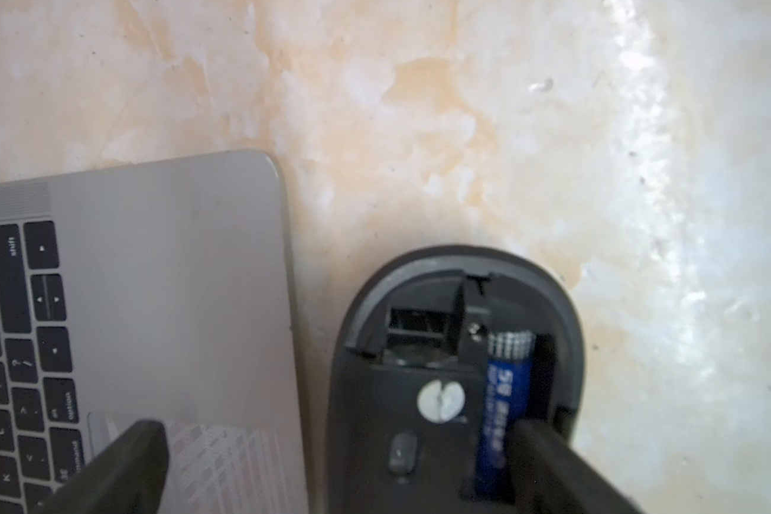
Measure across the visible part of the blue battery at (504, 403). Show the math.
Physical size ~ 3.7 cm
Opposite edges: (494, 497), (512, 332)
Size in the image = sqrt((512 - 494)**2 + (497 - 332)**2) = 166 px
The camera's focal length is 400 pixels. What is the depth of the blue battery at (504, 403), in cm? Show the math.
Distance = focal length * physical size / size in the image = 400 * 3.7 / 166 = 8.9 cm
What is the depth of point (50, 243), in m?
0.149
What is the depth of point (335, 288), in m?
0.127
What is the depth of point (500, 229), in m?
0.113
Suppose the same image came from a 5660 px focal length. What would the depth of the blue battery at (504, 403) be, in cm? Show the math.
Distance = focal length * physical size / size in the image = 5660 * 3.7 / 166 = 126.2 cm
